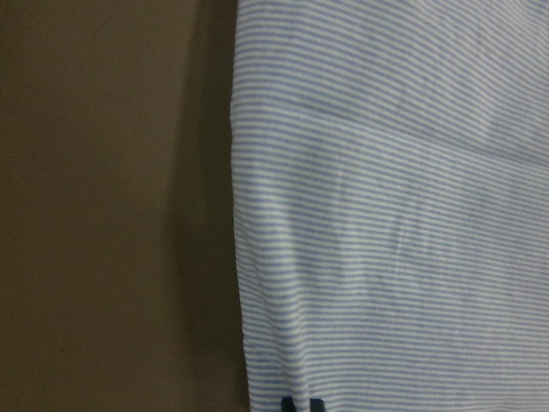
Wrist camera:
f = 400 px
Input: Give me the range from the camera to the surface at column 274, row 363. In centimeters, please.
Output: roughly 14.6 centimeters
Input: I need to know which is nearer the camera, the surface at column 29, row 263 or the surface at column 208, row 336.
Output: the surface at column 29, row 263
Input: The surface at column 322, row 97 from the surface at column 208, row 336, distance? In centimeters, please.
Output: roughly 9.9 centimeters
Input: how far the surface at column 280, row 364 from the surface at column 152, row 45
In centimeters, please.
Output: roughly 12.2 centimeters
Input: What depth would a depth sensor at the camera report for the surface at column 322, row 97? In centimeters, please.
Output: roughly 14.8 centimeters
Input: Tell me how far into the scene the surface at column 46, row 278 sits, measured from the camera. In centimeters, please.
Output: roughly 13.2 centimeters
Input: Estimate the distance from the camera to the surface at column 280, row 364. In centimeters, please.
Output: roughly 14.6 centimeters
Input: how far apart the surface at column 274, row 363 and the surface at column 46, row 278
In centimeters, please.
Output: roughly 8.4 centimeters
